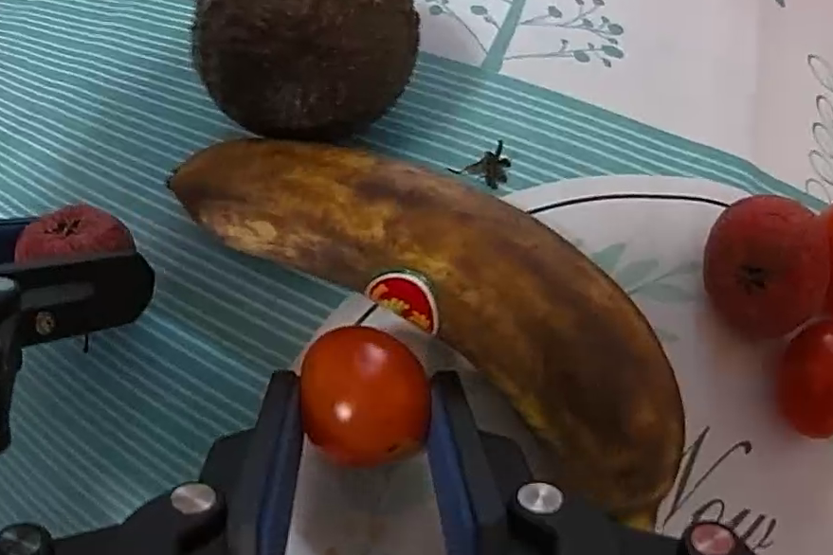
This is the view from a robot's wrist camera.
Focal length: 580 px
**Question:** For someone opposite the camera, to bring the dark round avocado-like fruit at (305, 27) closer to the brown banana, should I say move it to your right or left?
**Answer:** Left

**Question:** Name the side of the brown banana where the red tomato at (363, 390) is, left or right.
**Answer:** Left

**Question:** If someone claimed the red tomato at (363, 390) is smaller than the dark round avocado-like fruit at (305, 27), would they be in error?
**Answer:** No

**Question:** If pixel rows were numbered from the bottom of the photo upward, which of the dark round avocado-like fruit at (305, 27) or the red tomato at (363, 390) would sit on a higher-numbered row?
**Answer:** The dark round avocado-like fruit

**Question:** If you pan a magnifier downward starting at the photo's top edge, which of the dark round avocado-like fruit at (305, 27) or the brown banana does it pass over first?
**Answer:** The dark round avocado-like fruit

